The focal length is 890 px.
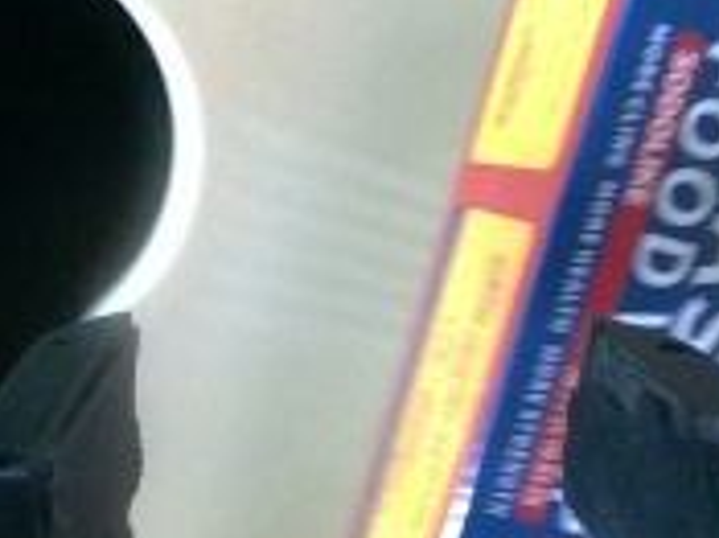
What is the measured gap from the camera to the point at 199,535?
0.24 metres

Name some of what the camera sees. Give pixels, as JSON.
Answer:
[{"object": "box", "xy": [630, 285]}]

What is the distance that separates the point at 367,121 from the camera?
227 millimetres

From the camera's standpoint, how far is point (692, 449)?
0.08 m

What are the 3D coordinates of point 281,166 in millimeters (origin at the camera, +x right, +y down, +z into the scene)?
(-20, -25, 223)

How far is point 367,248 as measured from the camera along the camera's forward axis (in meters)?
0.23

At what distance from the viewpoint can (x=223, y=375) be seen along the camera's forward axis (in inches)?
9.05

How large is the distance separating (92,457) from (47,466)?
0.01 m

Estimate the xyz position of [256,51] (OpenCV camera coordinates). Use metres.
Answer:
(-0.025, -0.051, 0.216)

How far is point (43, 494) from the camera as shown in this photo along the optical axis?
6.8 cm

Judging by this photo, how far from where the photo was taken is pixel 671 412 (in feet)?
0.27

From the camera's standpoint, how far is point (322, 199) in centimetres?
22.8

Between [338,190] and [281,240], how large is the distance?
19mm
